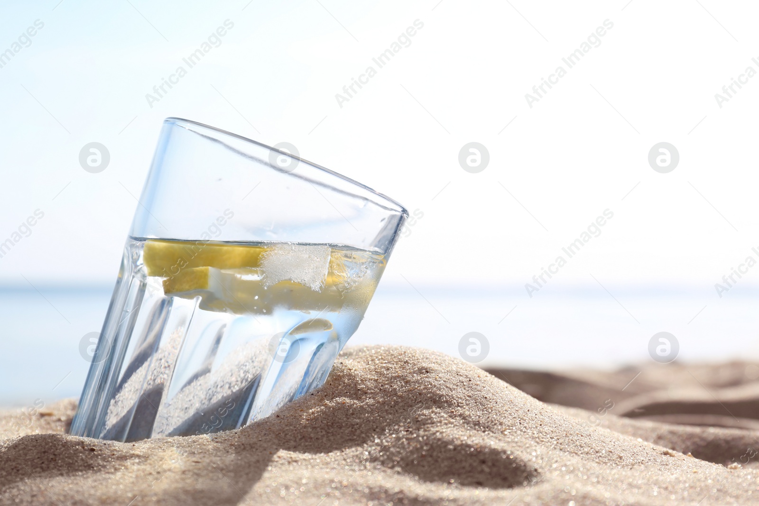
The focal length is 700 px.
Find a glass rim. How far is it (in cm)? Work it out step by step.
Location: (295, 157)
Edge pixels: (170, 116), (407, 212)
Size in the image = √((407 - 170)² + (212 - 116)²) = 256 px
True size ≈ 8.9 cm
Distance = focal length × true size / size in the image = 700 × 8.9 / 256 = 24.3 cm
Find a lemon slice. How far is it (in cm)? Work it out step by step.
Location: (196, 255)
Edge pixels: (143, 257), (265, 248)
Size in the image = √((265 - 143)² + (257 - 248)²) = 122 px
True size ≈ 4.1 cm
Distance = focal length × true size / size in the image = 700 × 4.1 / 122 = 23.5 cm
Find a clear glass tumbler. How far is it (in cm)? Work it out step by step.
Location: (231, 286)
Edge pixels: (108, 438), (327, 170)
Size in the image = √((327 - 108)² + (438 - 170)²) = 346 px
True size ≈ 11.6 cm
Distance = focal length × true size / size in the image = 700 × 11.6 / 346 = 23.5 cm
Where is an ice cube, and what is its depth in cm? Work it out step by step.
Location: (296, 265)
Edge pixels: (260, 264), (328, 265)
Size in the image = √((328 - 260)² + (265 - 264)²) = 68 px
True size ≈ 2.3 cm
Distance = focal length × true size / size in the image = 700 × 2.3 / 68 = 23.7 cm
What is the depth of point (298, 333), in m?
0.241
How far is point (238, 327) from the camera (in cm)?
23.4
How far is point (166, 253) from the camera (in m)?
0.230
